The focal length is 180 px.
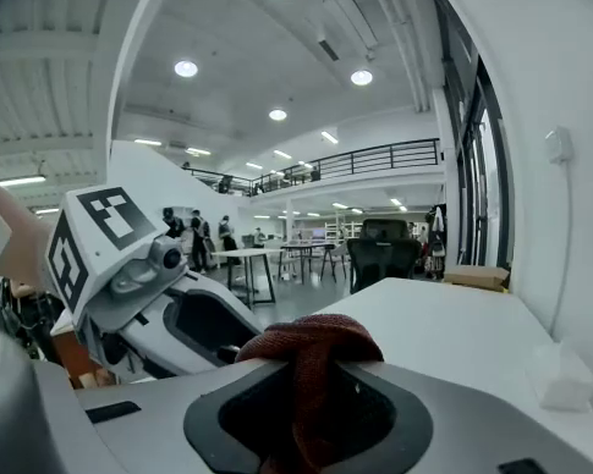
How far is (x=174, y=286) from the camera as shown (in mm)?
144

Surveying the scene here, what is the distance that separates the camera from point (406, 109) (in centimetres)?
430.5

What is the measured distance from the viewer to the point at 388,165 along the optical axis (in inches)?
193.63

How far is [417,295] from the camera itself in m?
0.572

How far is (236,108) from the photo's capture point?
5.318m

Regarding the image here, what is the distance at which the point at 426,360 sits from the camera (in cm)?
23.4

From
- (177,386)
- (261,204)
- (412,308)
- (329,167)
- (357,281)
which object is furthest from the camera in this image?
(261,204)

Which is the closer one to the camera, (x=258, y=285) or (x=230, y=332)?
(x=230, y=332)

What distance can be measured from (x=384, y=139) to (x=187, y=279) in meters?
6.115

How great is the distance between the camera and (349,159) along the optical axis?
5626 mm

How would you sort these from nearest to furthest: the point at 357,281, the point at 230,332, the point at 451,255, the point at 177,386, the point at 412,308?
the point at 177,386, the point at 230,332, the point at 412,308, the point at 357,281, the point at 451,255

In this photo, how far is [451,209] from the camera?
3192 mm

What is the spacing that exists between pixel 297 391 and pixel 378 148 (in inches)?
239.98

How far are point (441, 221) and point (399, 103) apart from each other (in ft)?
11.896

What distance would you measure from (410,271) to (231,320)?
1400 mm

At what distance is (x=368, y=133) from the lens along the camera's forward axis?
507.1 centimetres

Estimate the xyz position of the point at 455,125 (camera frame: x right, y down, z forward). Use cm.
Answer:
(329.1, -254.0, 289.8)

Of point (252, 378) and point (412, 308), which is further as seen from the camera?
point (412, 308)

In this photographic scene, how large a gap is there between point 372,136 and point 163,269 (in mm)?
6239

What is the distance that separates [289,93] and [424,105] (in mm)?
3863

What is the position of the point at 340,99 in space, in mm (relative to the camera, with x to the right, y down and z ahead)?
(1211, -4106, 4831)

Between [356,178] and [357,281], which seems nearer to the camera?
[357,281]

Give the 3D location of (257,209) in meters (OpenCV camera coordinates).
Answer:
(-1.523, -1.086, 7.212)
